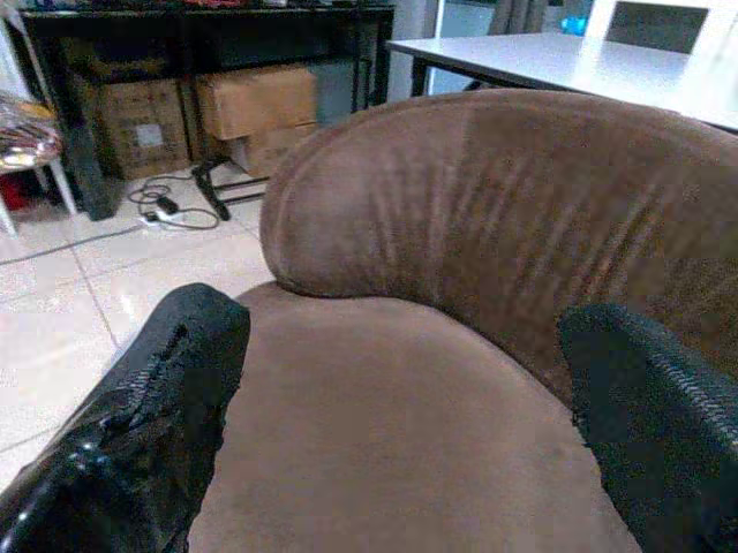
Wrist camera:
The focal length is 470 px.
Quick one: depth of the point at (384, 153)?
In camera coordinates, the point at (384, 153) has a depth of 76.7 cm.

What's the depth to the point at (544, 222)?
From where the picture was taken, the point at (544, 222) is about 67.2 cm away.

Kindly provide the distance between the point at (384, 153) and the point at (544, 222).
Going straight from the point at (384, 153) to the point at (544, 222) covers 27.5 cm.

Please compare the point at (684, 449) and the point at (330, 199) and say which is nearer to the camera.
When the point at (684, 449) and the point at (330, 199) are compared by distance to the camera, the closer is the point at (684, 449).

